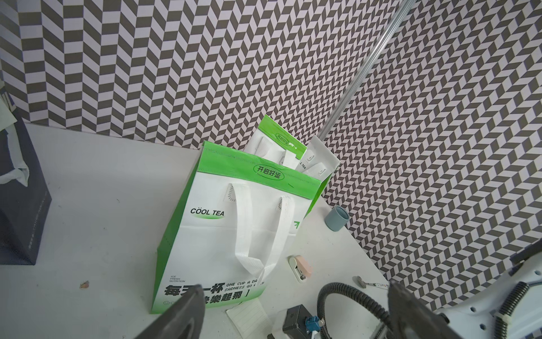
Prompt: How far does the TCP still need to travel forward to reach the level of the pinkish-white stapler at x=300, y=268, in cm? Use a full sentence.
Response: The along-axis distance from the fingertips to the pinkish-white stapler at x=300, y=268 works out to 29 centimeters.

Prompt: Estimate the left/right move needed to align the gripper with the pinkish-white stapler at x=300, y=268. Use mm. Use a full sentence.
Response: Lining my fingers up with the pinkish-white stapler at x=300, y=268 takes a sideways move of 34 millimeters right.

